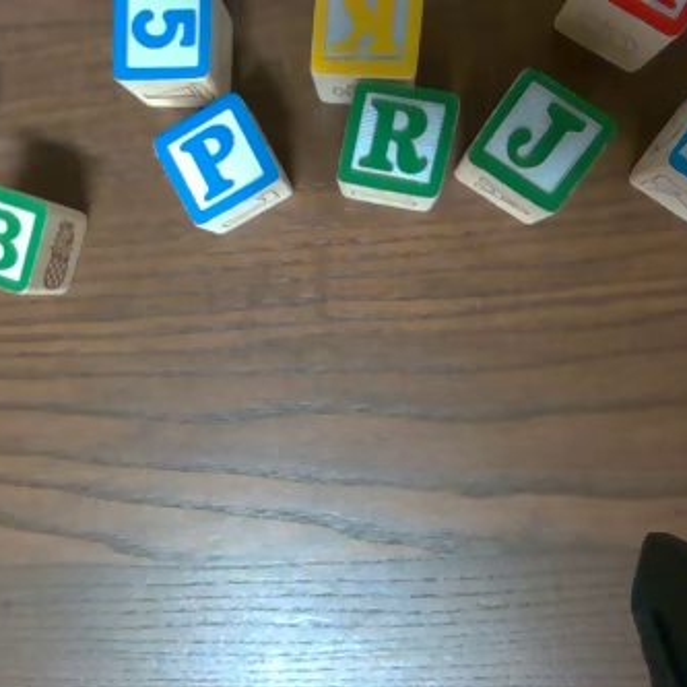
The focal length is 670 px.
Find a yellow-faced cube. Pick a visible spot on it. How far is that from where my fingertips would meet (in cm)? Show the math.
Where the fingertips would meet: at (270, 613), depth: about 9.5 cm
Yellow-faced cube: at (349, 42), depth: about 18.8 cm
Ahead = object depth - fingertip depth = 18.8 - 9.5 = 9.3 cm
Right of the fingertips: about 2.2 cm
Down from the fingertips: about -12.7 cm
Straight-line distance = sqrt(ahead^2 + right^2 + down^2) = sqrt(9.3^2 + 2.2^2 + (-12.7)^2) = 15.9 cm
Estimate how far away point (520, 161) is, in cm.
18.4
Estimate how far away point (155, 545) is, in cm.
24.8
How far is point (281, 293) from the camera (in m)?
0.230
